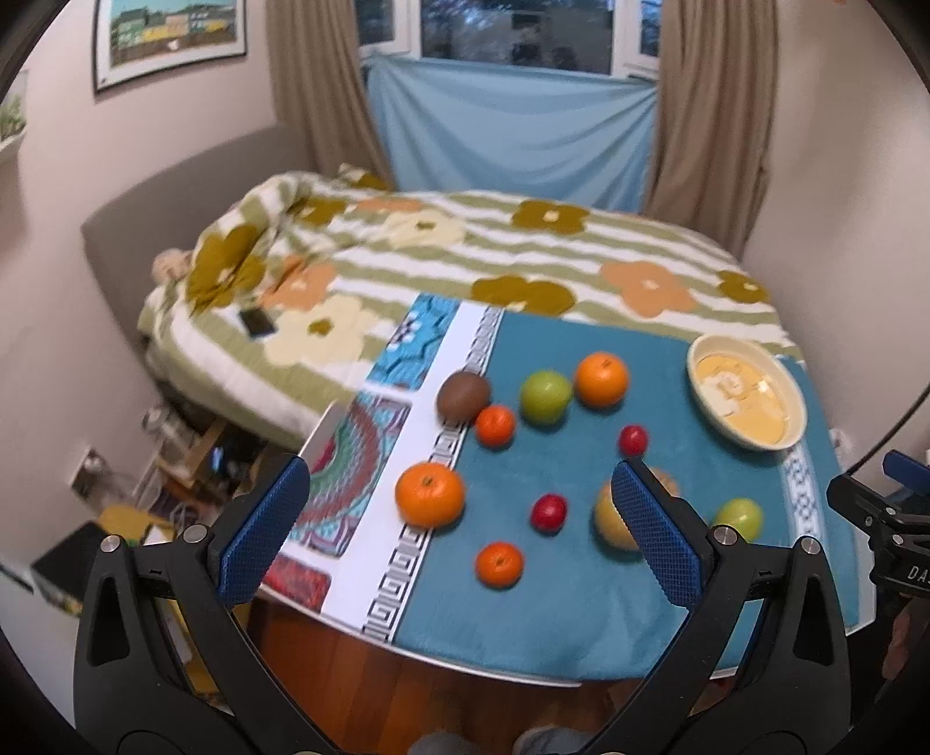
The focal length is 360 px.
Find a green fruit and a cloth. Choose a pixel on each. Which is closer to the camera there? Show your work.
Green fruit: pixel (547, 391), depth ≈ 33.4 cm
Cloth: pixel (553, 135), depth ≈ 132.8 cm
Compare the depths: 33.4 < 132.8
Answer: green fruit
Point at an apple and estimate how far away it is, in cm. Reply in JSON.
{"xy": [547, 517], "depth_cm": 26.3}
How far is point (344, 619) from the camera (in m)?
0.211
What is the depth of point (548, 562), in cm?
25.4
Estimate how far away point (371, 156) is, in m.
1.489
